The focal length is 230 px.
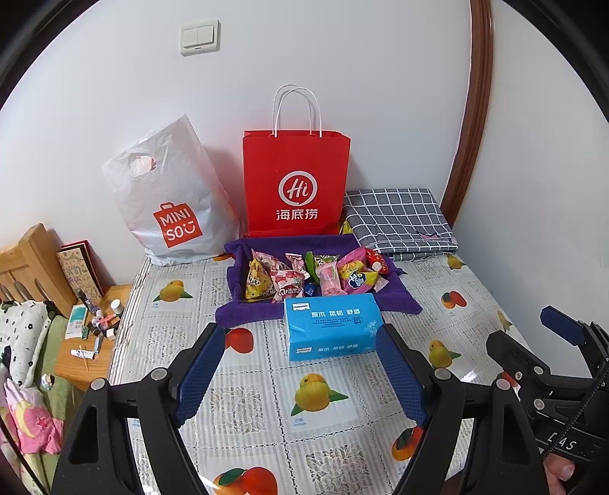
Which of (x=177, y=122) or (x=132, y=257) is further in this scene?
(x=132, y=257)

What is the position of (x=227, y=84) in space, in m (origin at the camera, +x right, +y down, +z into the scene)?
(-0.161, -0.396, 0.383)

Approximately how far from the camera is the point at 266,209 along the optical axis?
506 millimetres

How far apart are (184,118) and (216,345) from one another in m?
0.417

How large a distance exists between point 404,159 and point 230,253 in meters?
0.557

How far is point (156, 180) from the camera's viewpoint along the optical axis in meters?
0.345

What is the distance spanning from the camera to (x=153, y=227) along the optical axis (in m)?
0.431

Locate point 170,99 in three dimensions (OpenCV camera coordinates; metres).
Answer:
(-0.293, -0.372, 0.369)

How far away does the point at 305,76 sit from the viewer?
40.6 cm

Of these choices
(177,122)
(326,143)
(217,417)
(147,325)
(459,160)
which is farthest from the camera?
(459,160)

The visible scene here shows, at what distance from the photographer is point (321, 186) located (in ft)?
1.609

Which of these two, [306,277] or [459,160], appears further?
[459,160]

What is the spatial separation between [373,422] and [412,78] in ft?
2.517

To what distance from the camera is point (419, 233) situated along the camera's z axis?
0.587 m

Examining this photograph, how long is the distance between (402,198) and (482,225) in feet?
1.009

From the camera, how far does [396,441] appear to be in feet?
0.794

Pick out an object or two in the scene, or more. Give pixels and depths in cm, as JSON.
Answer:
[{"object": "blue soft tissue pack", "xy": [331, 328], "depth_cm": 33.3}, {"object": "purple cloth-lined tray", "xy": [240, 282], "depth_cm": 42.7}, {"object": "bench", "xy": [343, 438], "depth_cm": 25.1}]

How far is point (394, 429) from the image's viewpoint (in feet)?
0.842
